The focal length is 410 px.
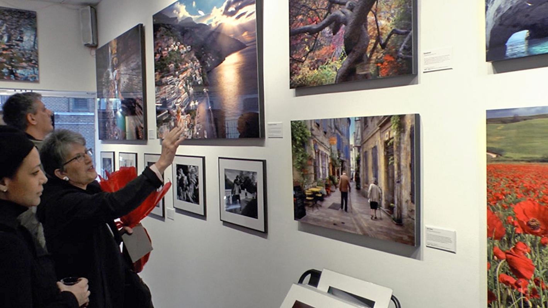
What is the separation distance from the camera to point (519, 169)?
137cm

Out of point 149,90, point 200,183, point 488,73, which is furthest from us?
point 149,90

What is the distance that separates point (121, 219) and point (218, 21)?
1.47m

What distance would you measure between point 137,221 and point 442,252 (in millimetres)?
1812

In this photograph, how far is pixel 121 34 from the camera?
169 inches

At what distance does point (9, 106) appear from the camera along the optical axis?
113 inches

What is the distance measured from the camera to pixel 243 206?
2709 mm

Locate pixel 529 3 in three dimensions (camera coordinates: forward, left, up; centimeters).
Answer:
(131, -82, 48)

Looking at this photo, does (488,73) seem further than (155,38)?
No

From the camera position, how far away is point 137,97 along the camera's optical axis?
3963mm

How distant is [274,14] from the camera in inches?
94.3

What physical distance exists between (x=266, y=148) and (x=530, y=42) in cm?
151

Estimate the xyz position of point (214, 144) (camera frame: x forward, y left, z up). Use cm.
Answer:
(301, 44, 7)

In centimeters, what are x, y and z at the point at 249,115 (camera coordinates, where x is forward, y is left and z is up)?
(259, 15, 24)

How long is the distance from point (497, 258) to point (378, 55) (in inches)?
36.7

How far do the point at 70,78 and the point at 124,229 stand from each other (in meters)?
3.36

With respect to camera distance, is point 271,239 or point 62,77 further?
point 62,77

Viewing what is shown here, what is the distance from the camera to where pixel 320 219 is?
6.98ft

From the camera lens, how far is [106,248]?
2.13 m

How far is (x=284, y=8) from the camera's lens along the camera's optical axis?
7.59ft

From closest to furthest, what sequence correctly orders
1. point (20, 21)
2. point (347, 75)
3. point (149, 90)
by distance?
point (347, 75) < point (149, 90) < point (20, 21)

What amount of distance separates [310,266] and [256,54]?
1.29 meters

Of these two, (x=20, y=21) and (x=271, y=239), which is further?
(x=20, y=21)
